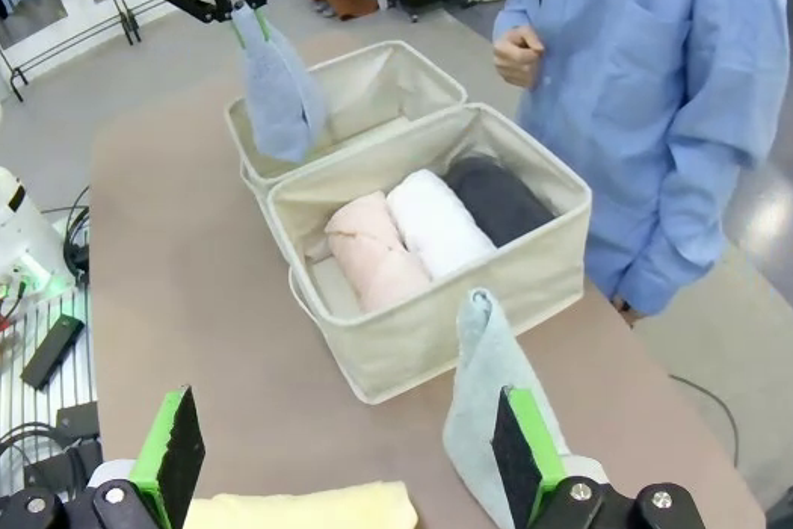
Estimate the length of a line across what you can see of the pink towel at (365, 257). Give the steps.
Actual size ≈ 7.0 cm
Endpoints: (343, 270), (400, 239)
Size in pixels = sqrt((400 - 343)^2 + (270 - 239)^2) = 65 px
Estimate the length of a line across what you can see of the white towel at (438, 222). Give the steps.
Actual size ≈ 7.7 cm
Endpoints: (407, 247), (462, 205)
Size in pixels = sqrt((462 - 407)^2 + (247 - 205)^2) = 69 px
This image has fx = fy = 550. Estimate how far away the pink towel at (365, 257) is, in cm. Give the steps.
Distance from the camera = focal length * actual size / size in pixels = 550 * 7.0 / 65 = 59.2 cm
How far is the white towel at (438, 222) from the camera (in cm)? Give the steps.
Distance from the camera = focal length * actual size / size in pixels = 550 * 7.7 / 69 = 61.4 cm
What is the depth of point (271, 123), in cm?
59.1
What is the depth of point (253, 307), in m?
0.67
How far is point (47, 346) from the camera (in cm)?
88.1
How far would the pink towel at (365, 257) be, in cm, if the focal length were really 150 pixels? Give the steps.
Distance from the camera = focal length * actual size / size in pixels = 150 * 7.0 / 65 = 16.2 cm
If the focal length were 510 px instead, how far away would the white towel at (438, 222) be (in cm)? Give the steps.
Distance from the camera = focal length * actual size / size in pixels = 510 * 7.7 / 69 = 56.9 cm
